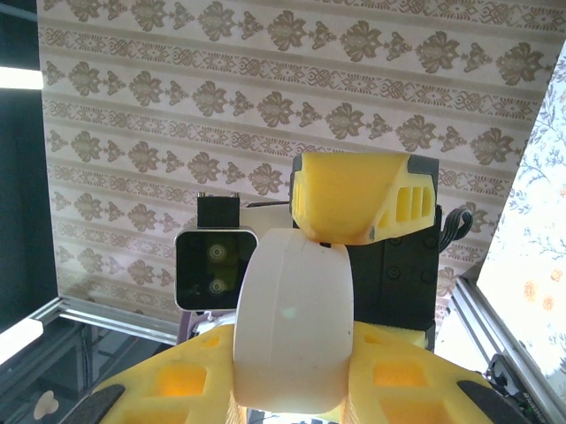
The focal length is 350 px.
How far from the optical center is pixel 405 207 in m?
0.106

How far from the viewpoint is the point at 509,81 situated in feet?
1.948

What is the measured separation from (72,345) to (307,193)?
12.582 ft

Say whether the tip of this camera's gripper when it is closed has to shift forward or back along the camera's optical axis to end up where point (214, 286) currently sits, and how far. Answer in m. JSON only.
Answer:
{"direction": "forward", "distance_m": 0.078}

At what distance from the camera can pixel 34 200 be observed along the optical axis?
258.7 cm

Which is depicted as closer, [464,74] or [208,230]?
[208,230]

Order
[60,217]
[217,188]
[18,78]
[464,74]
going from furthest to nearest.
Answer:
[18,78]
[60,217]
[217,188]
[464,74]

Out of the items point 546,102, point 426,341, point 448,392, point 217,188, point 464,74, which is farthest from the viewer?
point 217,188

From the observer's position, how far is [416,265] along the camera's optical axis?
15.4cm

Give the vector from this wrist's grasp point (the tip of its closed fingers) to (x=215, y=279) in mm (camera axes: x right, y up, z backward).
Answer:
(-36, 2, -78)

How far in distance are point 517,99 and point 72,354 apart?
3872mm

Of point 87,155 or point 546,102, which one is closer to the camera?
point 546,102

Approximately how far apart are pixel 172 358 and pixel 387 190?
6.9 cm

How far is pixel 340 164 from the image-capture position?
0.104 meters

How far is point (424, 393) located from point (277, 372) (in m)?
0.030

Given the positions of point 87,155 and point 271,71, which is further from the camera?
point 87,155

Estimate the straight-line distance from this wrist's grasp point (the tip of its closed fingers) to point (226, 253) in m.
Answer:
0.085

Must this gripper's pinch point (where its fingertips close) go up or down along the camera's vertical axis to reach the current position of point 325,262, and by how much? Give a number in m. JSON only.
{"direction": "up", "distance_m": 0.023}

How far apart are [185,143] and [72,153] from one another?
0.283m

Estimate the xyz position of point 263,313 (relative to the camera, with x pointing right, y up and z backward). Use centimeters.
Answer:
(-0.5, -2.3, -7.8)

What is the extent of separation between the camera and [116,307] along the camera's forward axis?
890 mm

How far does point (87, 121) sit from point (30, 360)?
2.979 metres

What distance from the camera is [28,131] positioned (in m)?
2.423

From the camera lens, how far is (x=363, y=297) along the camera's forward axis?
0.161 meters

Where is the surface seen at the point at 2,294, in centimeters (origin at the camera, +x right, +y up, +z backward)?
(-224.3, -65.6, -270.2)

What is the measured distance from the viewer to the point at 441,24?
0.588m

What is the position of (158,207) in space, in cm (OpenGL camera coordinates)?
(-28.8, 1.0, -78.2)
